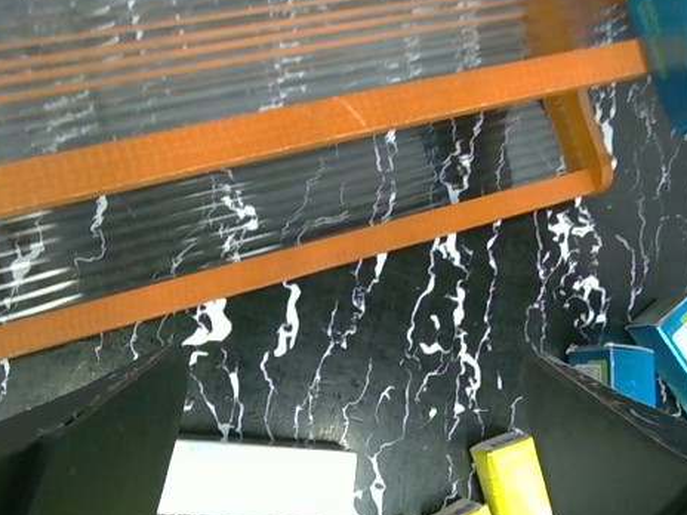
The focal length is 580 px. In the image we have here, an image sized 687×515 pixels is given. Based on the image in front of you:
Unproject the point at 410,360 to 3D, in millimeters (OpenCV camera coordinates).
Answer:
(50, 77, 427)

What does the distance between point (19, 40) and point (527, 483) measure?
44.9cm

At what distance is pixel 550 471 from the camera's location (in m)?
0.125

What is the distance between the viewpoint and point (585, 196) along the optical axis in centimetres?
46.8

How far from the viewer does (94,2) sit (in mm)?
406

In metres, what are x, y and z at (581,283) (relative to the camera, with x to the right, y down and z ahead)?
(0.198, 0.022, 0.472)

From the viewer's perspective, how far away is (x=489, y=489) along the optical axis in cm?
39.9

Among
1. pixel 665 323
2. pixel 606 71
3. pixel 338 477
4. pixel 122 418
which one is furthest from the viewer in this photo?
pixel 665 323

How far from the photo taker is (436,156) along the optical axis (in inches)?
18.30

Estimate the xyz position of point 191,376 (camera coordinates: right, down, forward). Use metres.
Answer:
(-0.103, 0.081, 0.392)

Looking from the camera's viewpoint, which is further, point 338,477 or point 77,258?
point 77,258

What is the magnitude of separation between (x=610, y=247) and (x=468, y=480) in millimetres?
231

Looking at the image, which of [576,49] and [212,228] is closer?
[576,49]

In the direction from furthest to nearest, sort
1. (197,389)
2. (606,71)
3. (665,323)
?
(665,323) → (197,389) → (606,71)

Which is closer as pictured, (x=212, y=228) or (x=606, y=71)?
(x=606, y=71)

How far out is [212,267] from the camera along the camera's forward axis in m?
0.408

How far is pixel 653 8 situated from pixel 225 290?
0.303m

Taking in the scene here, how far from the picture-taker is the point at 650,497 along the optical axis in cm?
8.2

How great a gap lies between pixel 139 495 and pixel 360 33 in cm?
34.2

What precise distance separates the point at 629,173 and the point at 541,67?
0.246 metres

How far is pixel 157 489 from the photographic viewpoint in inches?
5.00

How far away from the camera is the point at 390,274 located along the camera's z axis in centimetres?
43.7

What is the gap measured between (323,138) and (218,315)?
7.11 inches
